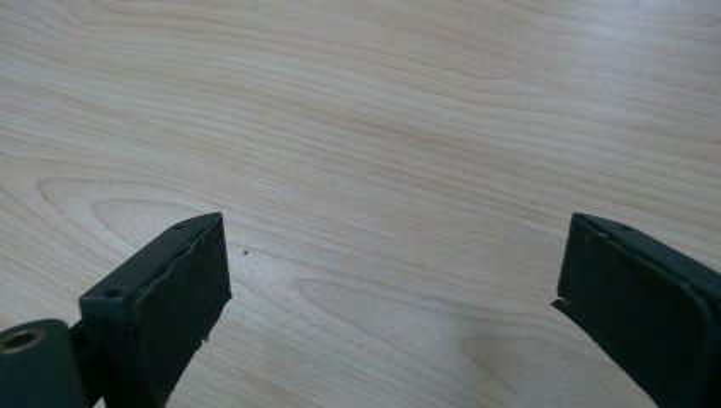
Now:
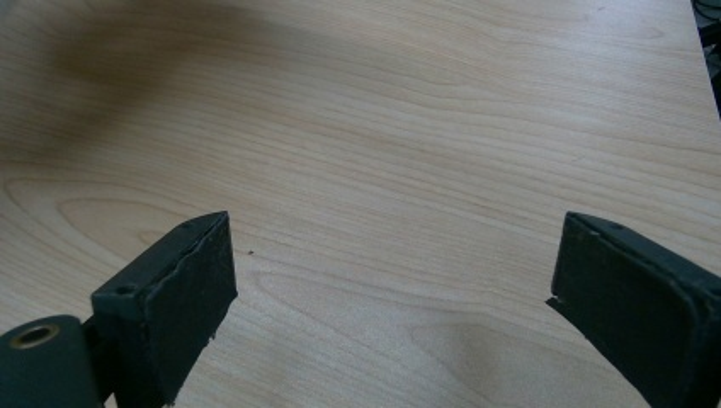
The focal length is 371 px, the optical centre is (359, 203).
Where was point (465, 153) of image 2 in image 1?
[511, 153]
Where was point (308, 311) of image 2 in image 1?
[355, 322]
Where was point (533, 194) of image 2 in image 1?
[584, 198]
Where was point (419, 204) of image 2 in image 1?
[465, 208]
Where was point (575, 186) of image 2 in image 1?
[629, 189]
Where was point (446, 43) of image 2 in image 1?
[485, 33]
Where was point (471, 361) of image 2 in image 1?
[527, 376]
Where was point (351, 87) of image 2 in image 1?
[388, 81]
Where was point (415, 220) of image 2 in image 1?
[462, 224]
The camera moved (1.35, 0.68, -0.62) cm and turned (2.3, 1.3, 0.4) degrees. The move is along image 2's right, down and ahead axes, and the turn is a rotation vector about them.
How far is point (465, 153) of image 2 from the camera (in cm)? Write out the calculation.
Same point in image 1: (511, 153)
Lens distortion: small
With the camera's turn undone = (511, 153) rotated by (-2.3, -1.3, -0.4) degrees = (500, 167)
Parallax in x = 500 - 465 = 35 px
Pixels from centre = 500 - 359 = 141 px
Depth = (focal length * move right - pixels from centre * move ahead) / parallax = (371 * 1.35 - 141 * (-0.62)) / 35 = (500.85 - (-87.42)) / 35 = 588.27 / 35 = 16.8 cm
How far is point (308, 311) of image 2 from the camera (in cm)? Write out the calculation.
Same point in image 1: (355, 322)
Lens distortion: small
With the camera's turn undone = (355, 322) rotated by (-2.3, -1.3, -0.4) degrees = (347, 339)
Parallax in x = 347 - 308 = 39 px
Pixels from centre = 347 - 359 = -12 px
Depth = (focal length * move right - pixels from centre * move ahead) / parallax = (371 * 1.35 - (-12) * (-0.62)) / 39 = (500.85 - 7.44) / 39 = 493.41 / 39 = 12.7 cm
